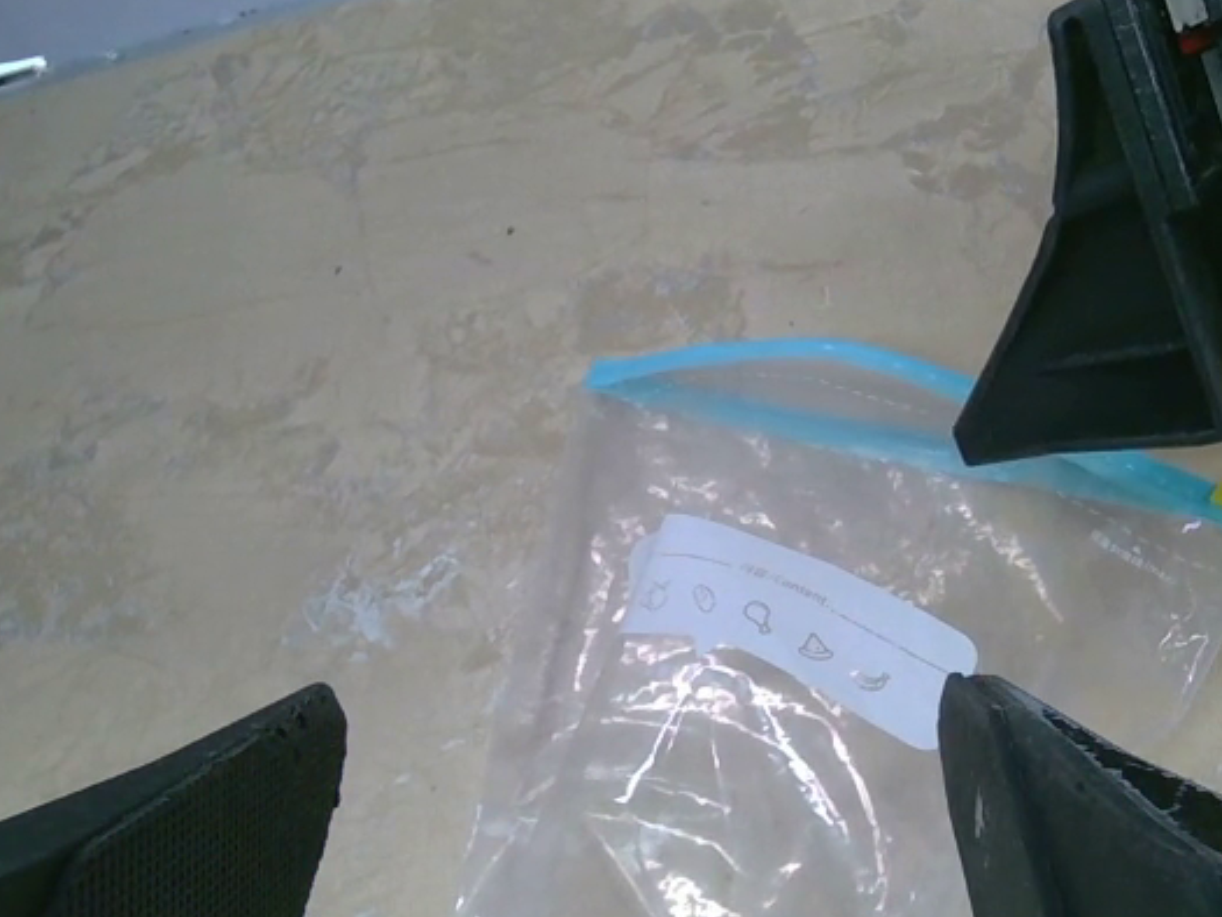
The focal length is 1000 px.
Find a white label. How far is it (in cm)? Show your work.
Position in the image: (797, 624)
Opposite edges: (781, 668), (823, 562)
Apparent size = sqrt((823 - 781)^2 + (668 - 562)^2) = 114 px
True size: about 4.2 cm
Depth = focal length * true size / apparent size = 1000 * 4.2 / 114 = 36.8 cm
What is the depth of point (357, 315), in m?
0.451
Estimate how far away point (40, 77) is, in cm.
55.4
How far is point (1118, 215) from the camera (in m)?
0.225
